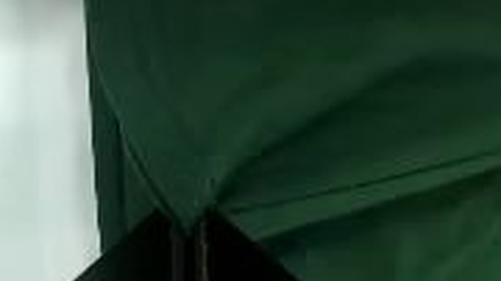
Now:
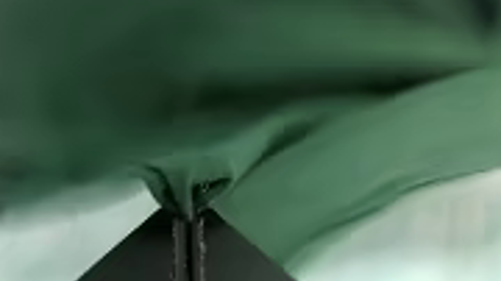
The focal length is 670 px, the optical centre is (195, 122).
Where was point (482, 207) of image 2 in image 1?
out of view
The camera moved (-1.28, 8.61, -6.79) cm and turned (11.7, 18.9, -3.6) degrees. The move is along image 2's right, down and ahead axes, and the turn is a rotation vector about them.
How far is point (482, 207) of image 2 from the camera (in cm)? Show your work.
Match in image 1: out of view, so can't triangulate
Depth: about 58.3 cm
